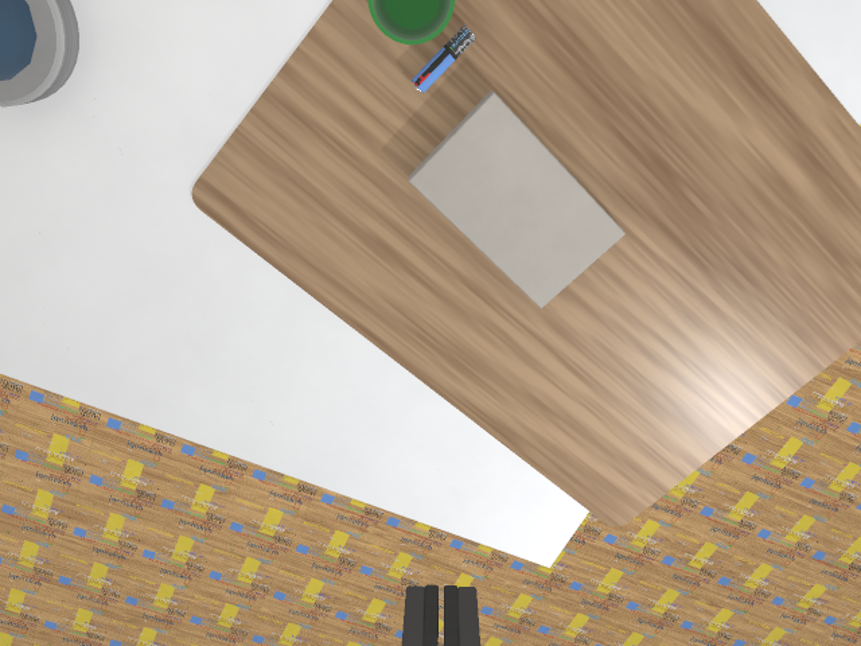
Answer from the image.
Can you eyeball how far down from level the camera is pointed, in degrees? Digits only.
66
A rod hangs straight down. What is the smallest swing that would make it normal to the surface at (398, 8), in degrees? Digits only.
0
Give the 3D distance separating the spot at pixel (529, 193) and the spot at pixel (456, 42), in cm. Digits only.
10.0
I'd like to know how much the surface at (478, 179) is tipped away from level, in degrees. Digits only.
0
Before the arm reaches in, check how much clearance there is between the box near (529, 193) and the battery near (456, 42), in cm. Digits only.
2.8
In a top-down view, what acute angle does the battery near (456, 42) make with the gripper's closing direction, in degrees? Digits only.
44
